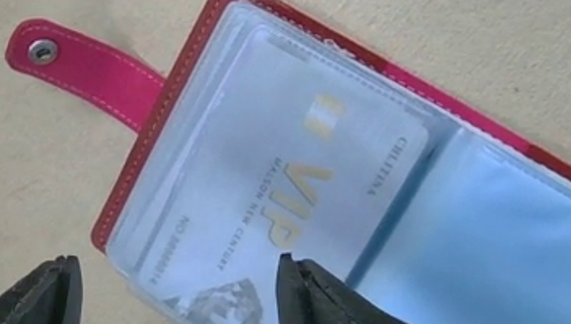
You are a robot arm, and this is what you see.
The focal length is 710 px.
> I'd like the distance from the camera to pixel column 475, row 261.
approximately 19.4 centimetres
> What's the range from the camera to pixel column 122, row 267?
approximately 22.5 centimetres
> Pixel column 168, row 228 from pixel column 311, row 303, distance?
approximately 11.2 centimetres
> what depth is pixel column 311, row 303 at
approximately 11.2 centimetres
> Say the depth of pixel column 244, row 227.
approximately 20.9 centimetres
> Which is the closer of the two, pixel column 324, row 313 or pixel column 20, row 259?
pixel column 324, row 313
